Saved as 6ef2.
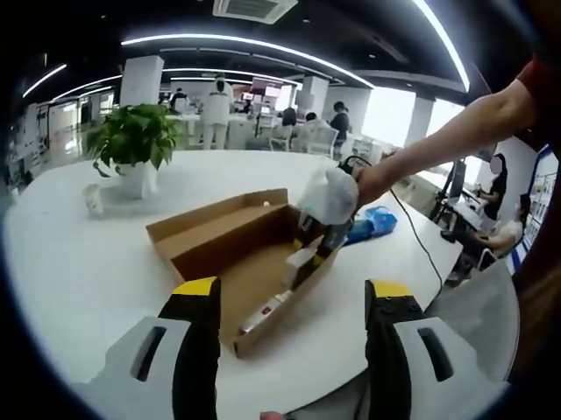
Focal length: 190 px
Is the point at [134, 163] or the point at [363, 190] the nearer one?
The point at [363, 190]

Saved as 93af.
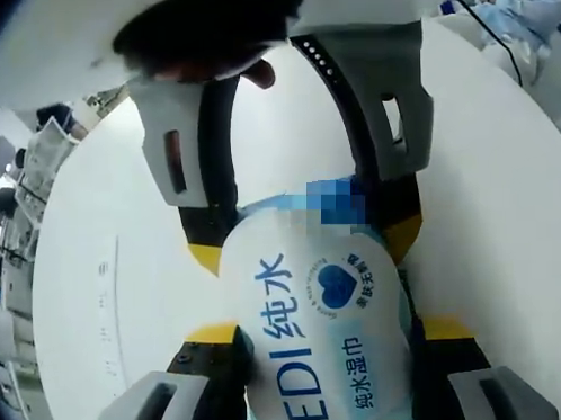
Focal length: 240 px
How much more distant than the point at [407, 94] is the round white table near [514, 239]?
0.05 m

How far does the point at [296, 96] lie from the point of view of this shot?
0.25 m

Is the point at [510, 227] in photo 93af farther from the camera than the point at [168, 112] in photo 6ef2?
No

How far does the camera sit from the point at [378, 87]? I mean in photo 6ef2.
4.62 m

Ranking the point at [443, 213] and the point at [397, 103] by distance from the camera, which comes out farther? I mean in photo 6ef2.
The point at [397, 103]

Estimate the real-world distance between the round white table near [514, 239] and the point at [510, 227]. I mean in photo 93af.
0.01 m

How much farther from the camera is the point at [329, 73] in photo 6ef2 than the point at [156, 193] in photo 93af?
4.78 m

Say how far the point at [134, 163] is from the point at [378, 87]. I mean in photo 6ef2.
6.48 m

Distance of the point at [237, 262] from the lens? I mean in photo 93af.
0.10 m

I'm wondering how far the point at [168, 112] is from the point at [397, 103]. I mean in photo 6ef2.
5.92 m

